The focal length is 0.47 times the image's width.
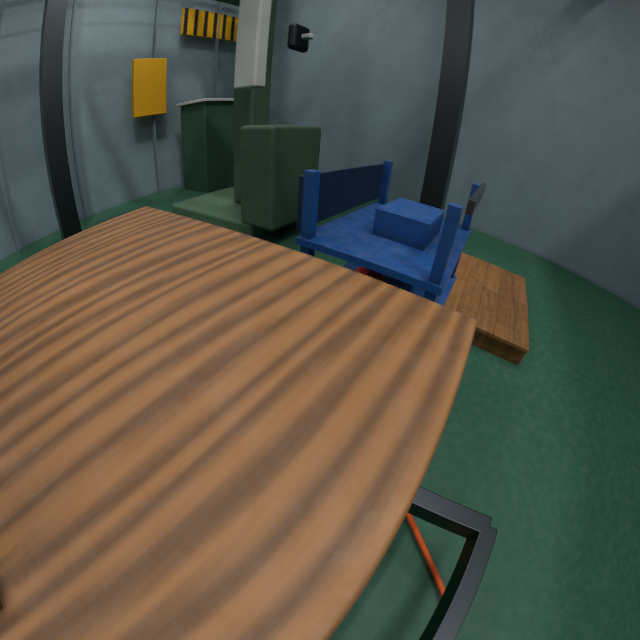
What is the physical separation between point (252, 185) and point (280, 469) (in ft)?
8.160

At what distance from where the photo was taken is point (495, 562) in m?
0.734

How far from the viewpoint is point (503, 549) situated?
77.2 cm

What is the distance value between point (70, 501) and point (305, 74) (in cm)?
563.3

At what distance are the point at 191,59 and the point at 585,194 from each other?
6.573m

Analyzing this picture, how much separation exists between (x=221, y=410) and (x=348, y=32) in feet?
17.492

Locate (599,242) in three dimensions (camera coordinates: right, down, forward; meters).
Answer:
(3.852, -1.068, 2.737)

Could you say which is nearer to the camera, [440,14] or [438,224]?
[438,224]

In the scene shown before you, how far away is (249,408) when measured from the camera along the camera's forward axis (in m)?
0.312

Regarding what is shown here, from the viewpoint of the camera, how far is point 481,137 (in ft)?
10.129

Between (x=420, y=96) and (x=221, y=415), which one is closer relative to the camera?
(x=221, y=415)

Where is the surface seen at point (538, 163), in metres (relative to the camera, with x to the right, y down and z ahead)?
(2.875, -2.059, 2.811)

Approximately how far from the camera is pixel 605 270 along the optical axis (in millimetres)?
2828

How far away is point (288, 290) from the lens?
505mm

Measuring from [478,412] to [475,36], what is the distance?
4.499m

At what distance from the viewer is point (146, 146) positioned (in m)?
3.836

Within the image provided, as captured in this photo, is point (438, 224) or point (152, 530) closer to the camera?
point (152, 530)

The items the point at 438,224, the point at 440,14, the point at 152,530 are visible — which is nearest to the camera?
the point at 152,530

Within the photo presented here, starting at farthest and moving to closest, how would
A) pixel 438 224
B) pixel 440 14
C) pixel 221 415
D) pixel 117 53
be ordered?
1. pixel 117 53
2. pixel 440 14
3. pixel 438 224
4. pixel 221 415

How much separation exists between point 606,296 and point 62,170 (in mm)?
7116

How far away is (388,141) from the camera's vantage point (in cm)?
384.2

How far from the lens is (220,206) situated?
10.116 feet

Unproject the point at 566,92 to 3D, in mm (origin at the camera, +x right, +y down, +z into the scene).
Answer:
(3120, -2879, 2043)
